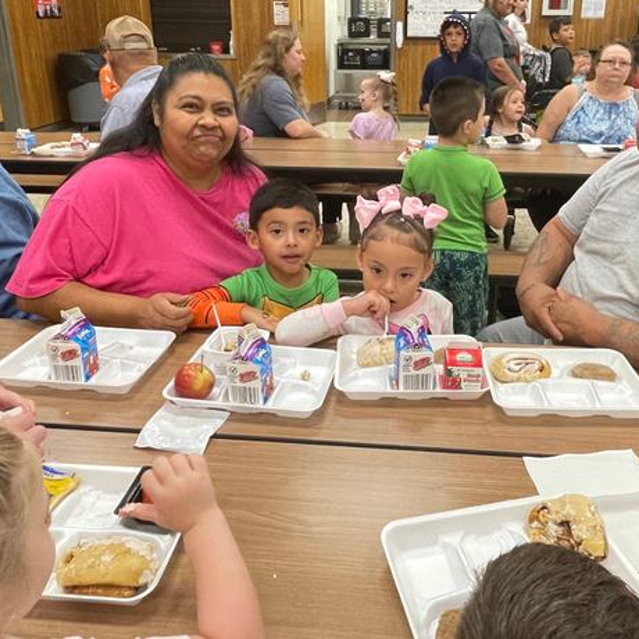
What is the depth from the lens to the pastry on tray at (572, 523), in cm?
95.2
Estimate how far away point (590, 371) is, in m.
1.426
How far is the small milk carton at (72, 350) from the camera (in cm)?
132.4
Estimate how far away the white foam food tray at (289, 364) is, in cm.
138.4
